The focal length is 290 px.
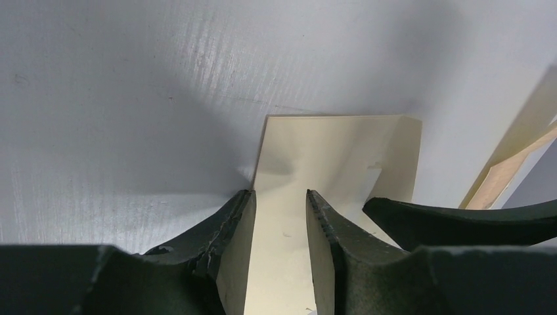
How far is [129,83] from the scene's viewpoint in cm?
10.2

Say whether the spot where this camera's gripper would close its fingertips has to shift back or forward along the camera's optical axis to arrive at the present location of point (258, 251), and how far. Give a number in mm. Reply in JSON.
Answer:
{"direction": "forward", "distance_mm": 51}

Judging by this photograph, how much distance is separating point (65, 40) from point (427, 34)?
0.631ft

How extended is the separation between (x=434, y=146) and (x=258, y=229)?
0.191m

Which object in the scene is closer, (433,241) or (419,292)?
(419,292)

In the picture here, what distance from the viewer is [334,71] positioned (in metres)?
0.155

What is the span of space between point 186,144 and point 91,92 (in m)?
0.041

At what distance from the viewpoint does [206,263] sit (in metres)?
0.062

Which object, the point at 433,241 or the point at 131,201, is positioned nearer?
the point at 131,201

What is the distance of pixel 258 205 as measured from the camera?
0.174 m

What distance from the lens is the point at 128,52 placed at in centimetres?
9.7

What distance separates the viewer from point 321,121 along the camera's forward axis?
0.168 meters

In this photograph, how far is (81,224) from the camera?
0.119m

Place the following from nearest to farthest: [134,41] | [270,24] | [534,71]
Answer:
[134,41]
[270,24]
[534,71]

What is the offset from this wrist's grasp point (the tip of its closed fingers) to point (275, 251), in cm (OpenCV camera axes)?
(-0.8, 4.6, 6.3)

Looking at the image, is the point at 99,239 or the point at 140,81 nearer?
the point at 140,81

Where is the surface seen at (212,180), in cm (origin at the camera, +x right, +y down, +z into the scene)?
(-3.9, 0.8, 14.7)

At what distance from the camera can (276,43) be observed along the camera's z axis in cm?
12.7

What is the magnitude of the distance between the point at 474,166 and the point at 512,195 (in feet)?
1.263

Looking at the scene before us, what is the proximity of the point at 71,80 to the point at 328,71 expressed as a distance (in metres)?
0.113

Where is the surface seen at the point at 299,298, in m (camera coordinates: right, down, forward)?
(0.011, 0.131, 0.280)

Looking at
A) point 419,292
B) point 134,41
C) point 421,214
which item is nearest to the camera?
point 419,292

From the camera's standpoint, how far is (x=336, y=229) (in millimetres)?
91

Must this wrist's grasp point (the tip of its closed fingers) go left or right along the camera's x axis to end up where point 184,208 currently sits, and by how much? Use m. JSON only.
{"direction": "left", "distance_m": 0.052}

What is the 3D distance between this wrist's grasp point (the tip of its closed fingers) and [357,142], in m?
0.076

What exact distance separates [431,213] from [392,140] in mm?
60

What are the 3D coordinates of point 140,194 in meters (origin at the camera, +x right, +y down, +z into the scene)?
(-0.067, 0.013, 0.128)
